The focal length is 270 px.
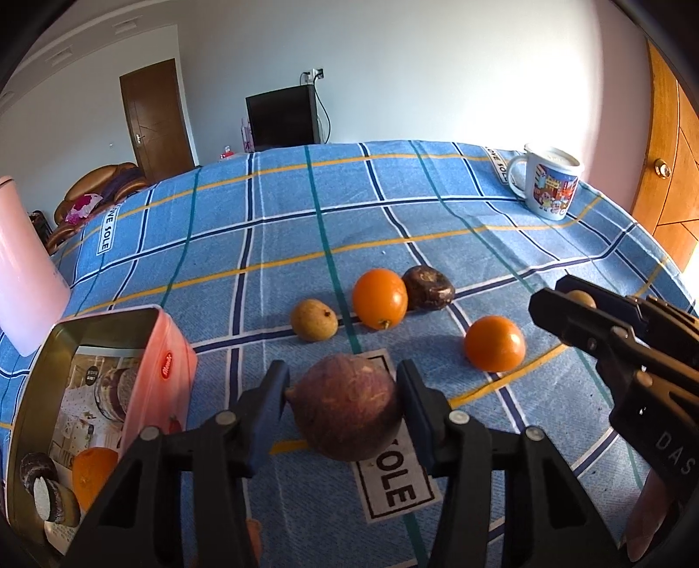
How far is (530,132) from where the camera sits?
719 millimetres

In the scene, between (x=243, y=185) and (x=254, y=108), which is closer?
(x=243, y=185)

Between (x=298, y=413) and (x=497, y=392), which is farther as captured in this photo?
(x=497, y=392)

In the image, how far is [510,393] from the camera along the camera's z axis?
13.0 cm

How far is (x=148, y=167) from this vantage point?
2842 mm

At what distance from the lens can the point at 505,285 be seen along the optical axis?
19.5cm

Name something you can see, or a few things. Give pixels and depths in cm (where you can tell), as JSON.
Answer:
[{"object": "printed mug", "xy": [548, 186], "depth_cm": 26.1}, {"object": "dark brown fruit", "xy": [428, 289], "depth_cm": 16.8}, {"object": "pink kettle", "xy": [22, 280]}, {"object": "small yellow fruit", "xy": [313, 320], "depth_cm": 15.7}, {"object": "pink tin", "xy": [171, 350], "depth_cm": 13.1}, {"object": "big reddish-brown fruit", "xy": [345, 406], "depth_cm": 8.9}]

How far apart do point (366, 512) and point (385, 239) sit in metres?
0.22

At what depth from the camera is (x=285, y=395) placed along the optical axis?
10.0cm

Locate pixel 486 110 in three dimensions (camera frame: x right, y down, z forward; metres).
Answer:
(0.611, -0.795, 0.792)

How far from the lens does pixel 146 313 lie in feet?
0.45

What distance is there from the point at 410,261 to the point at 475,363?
0.11 meters

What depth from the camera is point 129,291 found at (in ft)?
0.71

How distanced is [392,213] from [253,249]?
0.512 feet

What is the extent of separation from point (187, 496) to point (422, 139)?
140.6 cm

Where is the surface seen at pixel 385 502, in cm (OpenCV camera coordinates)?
(2.0, 9.5, 9.7)

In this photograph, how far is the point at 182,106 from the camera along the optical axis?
2690 mm

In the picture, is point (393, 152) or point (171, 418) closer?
point (171, 418)
